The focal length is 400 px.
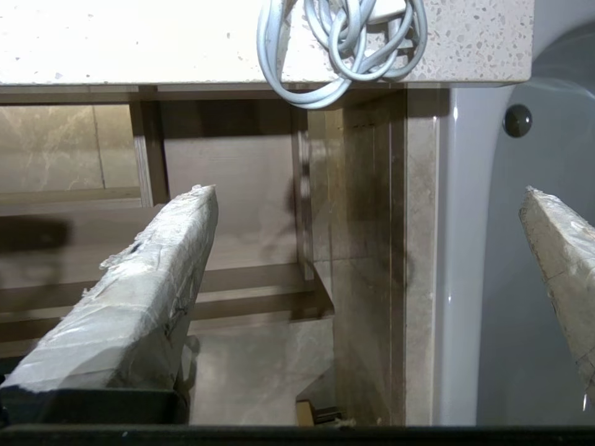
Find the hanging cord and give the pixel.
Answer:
[343, 56]

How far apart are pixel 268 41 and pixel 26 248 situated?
30.69 inches

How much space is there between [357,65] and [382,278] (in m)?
0.491

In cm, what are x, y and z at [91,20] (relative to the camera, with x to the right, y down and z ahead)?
(-11.3, -11.2, 23.1)

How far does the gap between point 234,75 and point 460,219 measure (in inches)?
16.10

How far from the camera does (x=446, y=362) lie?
22.51 inches

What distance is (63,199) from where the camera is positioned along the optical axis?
71.4 cm

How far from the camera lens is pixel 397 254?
1.959ft

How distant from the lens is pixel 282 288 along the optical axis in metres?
0.784

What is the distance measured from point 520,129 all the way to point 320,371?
0.847 m

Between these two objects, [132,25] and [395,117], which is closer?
[132,25]

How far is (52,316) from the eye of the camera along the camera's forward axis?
0.713 m

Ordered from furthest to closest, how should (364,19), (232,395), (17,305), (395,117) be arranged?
(232,395)
(17,305)
(395,117)
(364,19)

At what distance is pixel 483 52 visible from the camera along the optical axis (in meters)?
0.248

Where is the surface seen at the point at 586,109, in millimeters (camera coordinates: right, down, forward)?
(662, -260, 846)

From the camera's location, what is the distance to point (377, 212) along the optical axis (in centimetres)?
67.7

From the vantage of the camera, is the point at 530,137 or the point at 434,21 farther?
the point at 530,137

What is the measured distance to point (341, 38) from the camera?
8.81 inches
